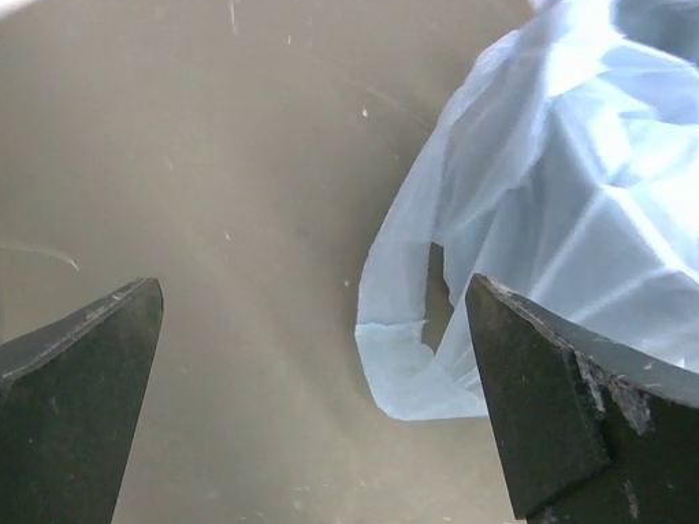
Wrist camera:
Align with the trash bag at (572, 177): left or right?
right
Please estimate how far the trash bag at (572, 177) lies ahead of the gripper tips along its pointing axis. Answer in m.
0.064 metres
